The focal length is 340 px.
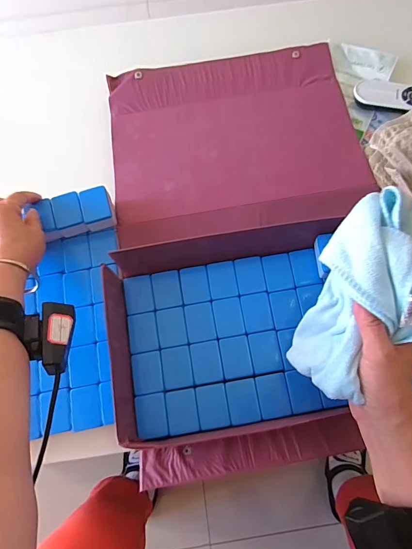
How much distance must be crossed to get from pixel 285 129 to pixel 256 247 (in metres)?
0.216

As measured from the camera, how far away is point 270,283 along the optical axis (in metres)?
0.429

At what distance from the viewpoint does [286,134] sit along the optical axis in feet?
1.737

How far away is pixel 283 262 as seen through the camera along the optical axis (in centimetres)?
44.0

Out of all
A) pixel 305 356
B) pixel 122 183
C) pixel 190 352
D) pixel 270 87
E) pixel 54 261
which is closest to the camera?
pixel 305 356

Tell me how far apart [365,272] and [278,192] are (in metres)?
0.248

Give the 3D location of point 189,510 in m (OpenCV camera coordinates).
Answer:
(-0.034, 0.517, 0.687)

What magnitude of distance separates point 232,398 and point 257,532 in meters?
0.499

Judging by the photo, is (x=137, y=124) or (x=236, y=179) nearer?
(x=236, y=179)

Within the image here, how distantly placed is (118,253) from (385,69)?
0.526 m

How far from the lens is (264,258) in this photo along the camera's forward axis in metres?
0.445

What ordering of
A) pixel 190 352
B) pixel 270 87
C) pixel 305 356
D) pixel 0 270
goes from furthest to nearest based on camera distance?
pixel 270 87 → pixel 190 352 → pixel 0 270 → pixel 305 356

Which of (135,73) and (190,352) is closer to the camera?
(190,352)

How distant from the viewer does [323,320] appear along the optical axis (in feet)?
1.040

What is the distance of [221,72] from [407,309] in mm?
511

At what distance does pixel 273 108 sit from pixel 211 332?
37.2 cm

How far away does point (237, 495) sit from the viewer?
690 mm

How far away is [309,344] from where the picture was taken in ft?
1.057

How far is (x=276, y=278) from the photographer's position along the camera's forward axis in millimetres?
432

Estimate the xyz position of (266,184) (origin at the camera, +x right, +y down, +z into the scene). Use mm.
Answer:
(88, -123, 490)

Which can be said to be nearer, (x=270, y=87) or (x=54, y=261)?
(x=54, y=261)

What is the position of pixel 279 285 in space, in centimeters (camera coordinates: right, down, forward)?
(9.6, 1.6, 42.8)

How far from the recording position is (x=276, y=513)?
66.3 cm
